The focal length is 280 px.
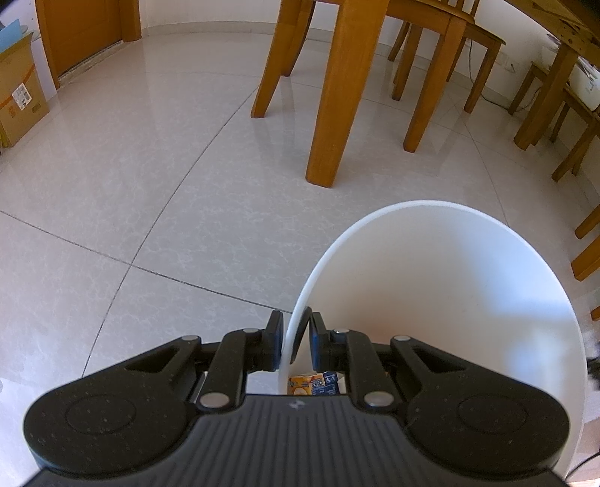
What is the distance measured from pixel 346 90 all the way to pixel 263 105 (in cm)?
32.9

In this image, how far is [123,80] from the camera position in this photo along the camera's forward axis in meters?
0.790

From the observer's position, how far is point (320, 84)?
0.829m

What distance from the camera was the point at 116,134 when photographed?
589 millimetres

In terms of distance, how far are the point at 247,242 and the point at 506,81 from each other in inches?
69.81

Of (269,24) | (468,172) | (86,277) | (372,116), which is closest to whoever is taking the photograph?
(86,277)

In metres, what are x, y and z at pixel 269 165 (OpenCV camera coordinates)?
(-0.056, -0.187, 0.561)

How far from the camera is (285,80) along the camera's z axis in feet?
2.666

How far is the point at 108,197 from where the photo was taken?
1.556 feet

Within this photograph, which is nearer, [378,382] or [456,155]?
[378,382]

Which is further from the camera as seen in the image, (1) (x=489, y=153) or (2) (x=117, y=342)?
(1) (x=489, y=153)

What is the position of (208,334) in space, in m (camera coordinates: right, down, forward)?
(-0.122, 0.110, 0.364)

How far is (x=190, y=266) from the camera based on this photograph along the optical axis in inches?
16.46

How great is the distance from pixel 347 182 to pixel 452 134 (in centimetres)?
54.1

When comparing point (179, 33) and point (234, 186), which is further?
point (179, 33)

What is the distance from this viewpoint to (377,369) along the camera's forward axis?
72 millimetres

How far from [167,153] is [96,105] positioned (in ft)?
1.669

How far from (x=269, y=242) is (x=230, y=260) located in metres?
0.073

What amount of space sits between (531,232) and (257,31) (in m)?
1.598

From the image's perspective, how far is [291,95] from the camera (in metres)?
0.749

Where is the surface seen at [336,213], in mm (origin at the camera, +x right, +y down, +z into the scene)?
(76, -77, 510)

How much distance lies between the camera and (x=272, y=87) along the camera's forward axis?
596mm

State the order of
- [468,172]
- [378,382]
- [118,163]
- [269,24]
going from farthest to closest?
[269,24] → [468,172] → [118,163] → [378,382]
